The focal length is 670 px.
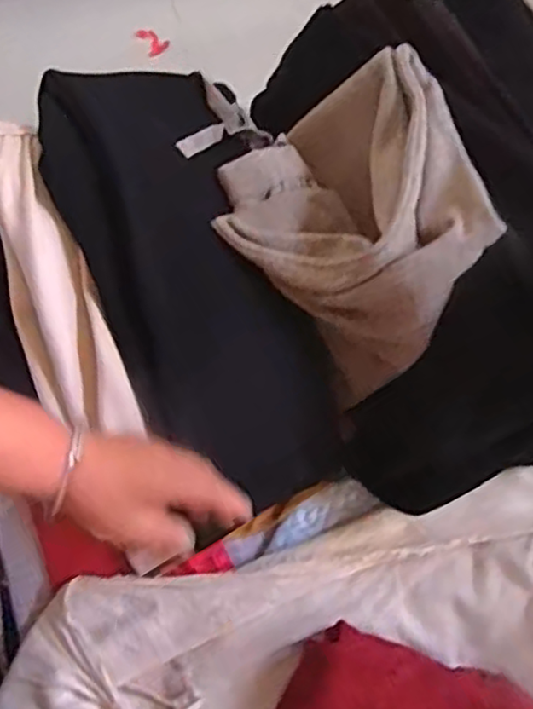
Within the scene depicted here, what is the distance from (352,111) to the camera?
0.720 m

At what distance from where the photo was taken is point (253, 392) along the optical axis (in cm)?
71.1

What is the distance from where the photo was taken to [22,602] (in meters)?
0.719

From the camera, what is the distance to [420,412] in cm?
66.2

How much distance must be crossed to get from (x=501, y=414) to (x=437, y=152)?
0.244m

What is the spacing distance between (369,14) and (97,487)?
0.614 meters

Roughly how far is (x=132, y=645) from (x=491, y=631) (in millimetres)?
354

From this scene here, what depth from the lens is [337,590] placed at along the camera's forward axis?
73.4cm

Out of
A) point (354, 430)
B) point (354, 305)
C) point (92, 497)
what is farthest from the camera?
point (354, 430)

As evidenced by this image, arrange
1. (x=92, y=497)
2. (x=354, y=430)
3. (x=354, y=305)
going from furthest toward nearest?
(x=354, y=430) > (x=354, y=305) > (x=92, y=497)

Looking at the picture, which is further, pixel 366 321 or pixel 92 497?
pixel 366 321

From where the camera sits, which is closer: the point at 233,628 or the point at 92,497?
the point at 92,497

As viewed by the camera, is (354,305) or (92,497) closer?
(92,497)

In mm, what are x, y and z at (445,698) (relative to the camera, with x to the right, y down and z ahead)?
(149, 292, 664)

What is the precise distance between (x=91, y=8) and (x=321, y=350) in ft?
4.928

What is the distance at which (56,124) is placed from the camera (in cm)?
67.7

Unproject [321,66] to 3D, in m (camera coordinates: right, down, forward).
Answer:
(0.064, -0.351, 0.784)

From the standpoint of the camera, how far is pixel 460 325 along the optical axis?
2.160ft

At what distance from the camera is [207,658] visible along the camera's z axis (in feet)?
2.310

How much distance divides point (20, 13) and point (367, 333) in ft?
5.227

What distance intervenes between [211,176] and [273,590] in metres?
0.429

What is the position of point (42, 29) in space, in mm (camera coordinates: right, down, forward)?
(-634, -921, 1729)

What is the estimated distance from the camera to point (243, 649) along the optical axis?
710mm
